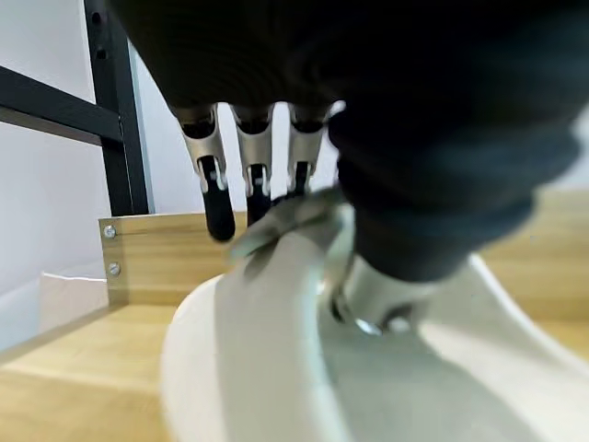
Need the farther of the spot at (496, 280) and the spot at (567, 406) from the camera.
The spot at (496, 280) is more distant.

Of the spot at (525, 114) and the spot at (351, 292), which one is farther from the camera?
The spot at (351, 292) lies farther out.

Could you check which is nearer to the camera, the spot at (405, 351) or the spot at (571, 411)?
That would be the spot at (571, 411).

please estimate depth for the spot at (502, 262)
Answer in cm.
Its depth is about 14.6 cm.

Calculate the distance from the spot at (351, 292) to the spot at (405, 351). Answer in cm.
About 2.5 cm apart.

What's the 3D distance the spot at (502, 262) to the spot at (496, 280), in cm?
~1.0 cm

